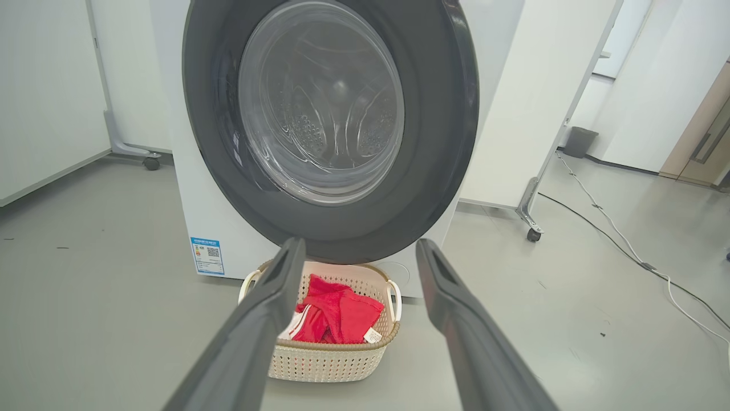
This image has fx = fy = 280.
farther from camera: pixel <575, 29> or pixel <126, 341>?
Pixel <575, 29>.

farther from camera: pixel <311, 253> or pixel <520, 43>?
Pixel <520, 43>.

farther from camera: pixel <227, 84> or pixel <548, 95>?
Pixel <548, 95>.

